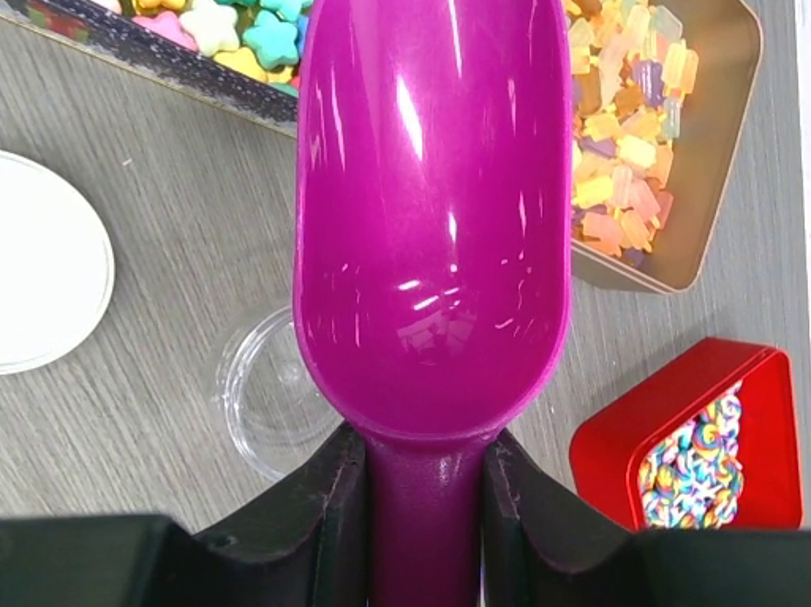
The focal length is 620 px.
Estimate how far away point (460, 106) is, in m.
0.109
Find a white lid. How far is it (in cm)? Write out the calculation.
Pixel: (3, 261)
Endpoints: (23, 158), (23, 372)
Span in the image = 372 − 158 = 214 px
Physical span ≈ 8.3 cm
Depth = focal length × physical span ÷ span in the image = 620 × 8.3 ÷ 214 = 24.0 cm
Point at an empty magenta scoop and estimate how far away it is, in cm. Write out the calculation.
Pixel: (430, 214)
Endpoints: (301, 354), (558, 356)
Span in the image = √((558 − 301)² + (356 − 354)²) = 257 px
Physical span ≈ 4.8 cm
Depth = focal length × physical span ÷ span in the image = 620 × 4.8 ÷ 257 = 11.6 cm
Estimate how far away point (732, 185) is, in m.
0.488
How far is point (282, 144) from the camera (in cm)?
29.2
